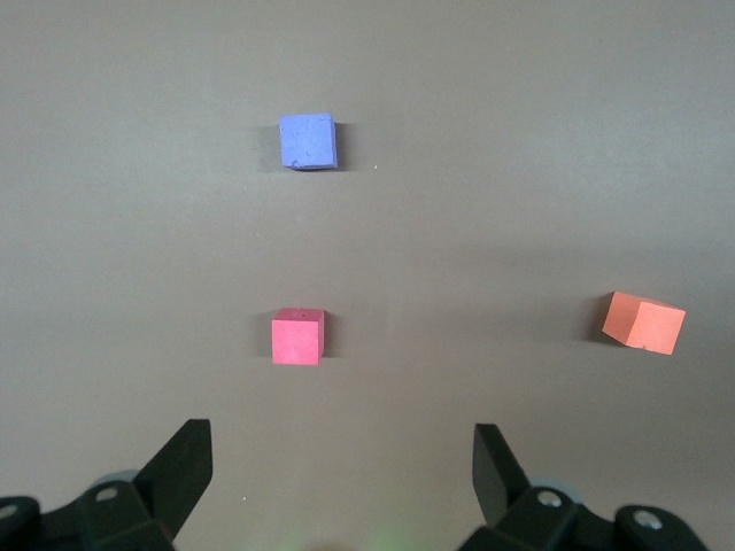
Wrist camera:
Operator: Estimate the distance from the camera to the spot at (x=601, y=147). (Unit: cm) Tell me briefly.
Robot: 57.8cm from the camera.
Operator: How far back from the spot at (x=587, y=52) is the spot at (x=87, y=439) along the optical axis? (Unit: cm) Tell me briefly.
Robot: Around 10.7cm, I think.
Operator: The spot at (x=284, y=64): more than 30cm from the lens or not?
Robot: Yes.
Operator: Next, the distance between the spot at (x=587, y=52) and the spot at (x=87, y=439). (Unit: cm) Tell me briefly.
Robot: ~88.3cm
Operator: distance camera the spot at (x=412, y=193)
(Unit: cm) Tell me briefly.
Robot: Around 59.3cm.
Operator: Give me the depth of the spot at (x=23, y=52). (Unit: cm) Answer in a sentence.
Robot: The depth is 56.6cm.
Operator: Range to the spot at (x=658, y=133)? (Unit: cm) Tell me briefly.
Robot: Looks like 57.4cm.
